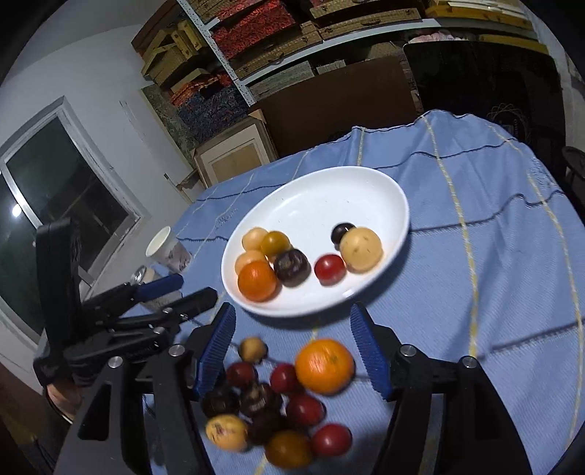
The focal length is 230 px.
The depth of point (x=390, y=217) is 24.8 centimetres.
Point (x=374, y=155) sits 38.2 centimetres from the camera.
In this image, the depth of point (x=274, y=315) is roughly 20.5 centimetres.
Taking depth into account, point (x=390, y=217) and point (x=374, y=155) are 19.9 centimetres apart.
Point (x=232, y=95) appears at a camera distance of 115.9 centimetres.
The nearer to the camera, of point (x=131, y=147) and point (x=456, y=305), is point (x=456, y=305).
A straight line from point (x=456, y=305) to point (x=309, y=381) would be 14.4 centimetres long.
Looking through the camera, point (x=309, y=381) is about 15.1 centimetres away.
